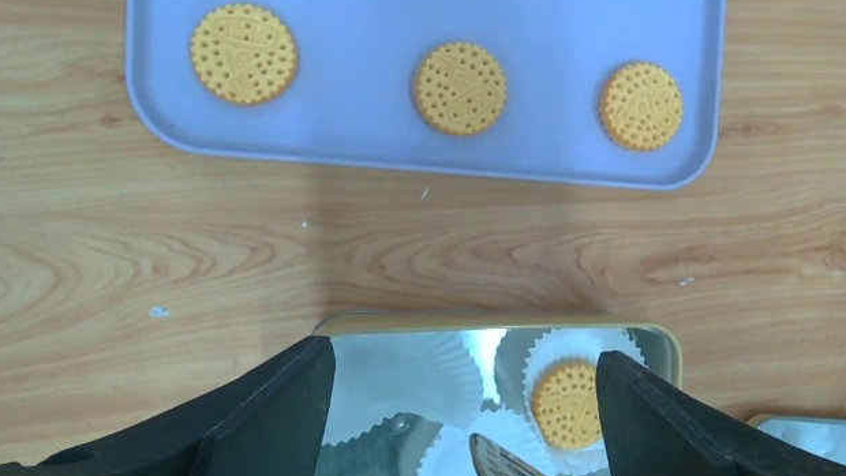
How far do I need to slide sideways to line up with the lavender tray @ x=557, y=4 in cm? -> 4.7 right
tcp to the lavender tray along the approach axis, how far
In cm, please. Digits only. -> 24.2
